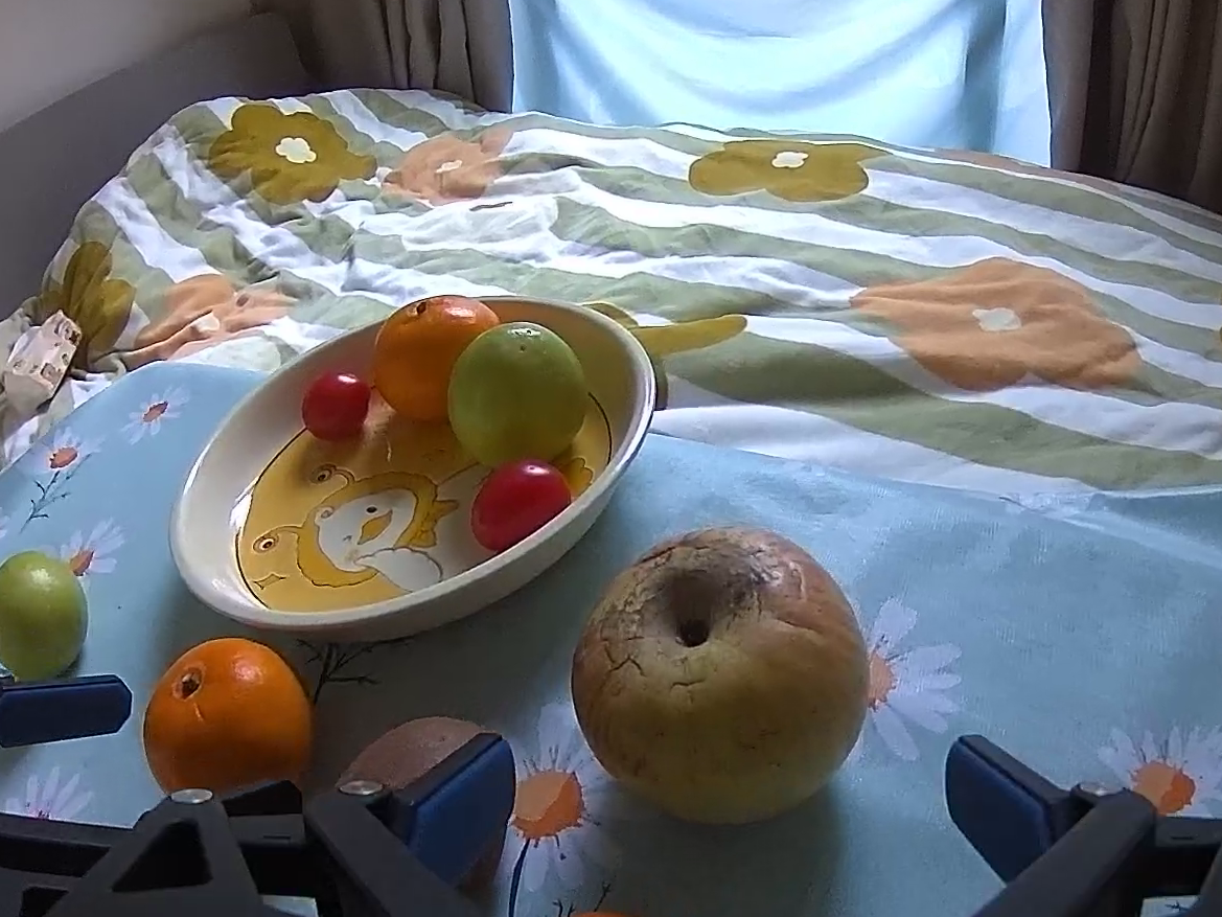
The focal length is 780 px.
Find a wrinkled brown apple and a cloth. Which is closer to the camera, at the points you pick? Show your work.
Wrinkled brown apple: at (721, 671), depth: about 16.3 cm
Cloth: at (1183, 567), depth: about 25.1 cm
Compare the depths: 16.3 < 25.1
Answer: wrinkled brown apple
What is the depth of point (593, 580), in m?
0.261
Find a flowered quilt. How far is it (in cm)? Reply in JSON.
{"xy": [819, 231], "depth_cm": 85.8}
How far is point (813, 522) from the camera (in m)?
0.277
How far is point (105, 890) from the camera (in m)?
0.057
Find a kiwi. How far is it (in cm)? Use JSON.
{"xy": [407, 744], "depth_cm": 18.3}
